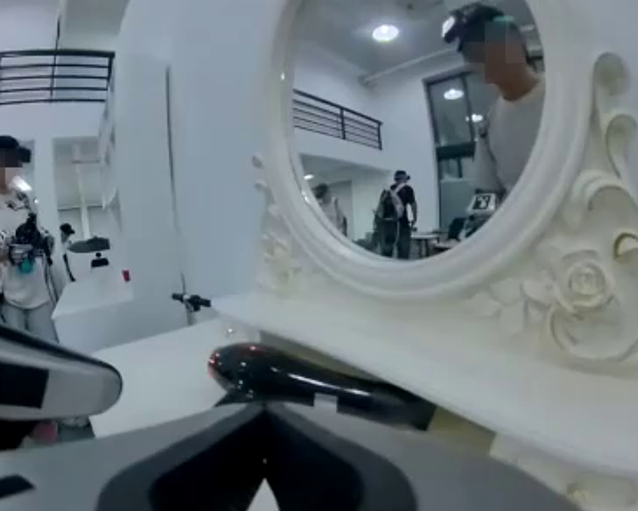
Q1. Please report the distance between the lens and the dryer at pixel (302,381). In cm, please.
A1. I'd estimate 30.4 cm.

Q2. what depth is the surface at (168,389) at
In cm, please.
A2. I'd estimate 36.5 cm.

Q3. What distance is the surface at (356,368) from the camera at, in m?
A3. About 0.329 m from the camera.

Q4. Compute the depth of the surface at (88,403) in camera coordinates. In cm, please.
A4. I'd say 8.2 cm.

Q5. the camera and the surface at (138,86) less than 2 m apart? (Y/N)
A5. Y

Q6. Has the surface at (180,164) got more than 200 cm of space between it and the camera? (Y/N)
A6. N

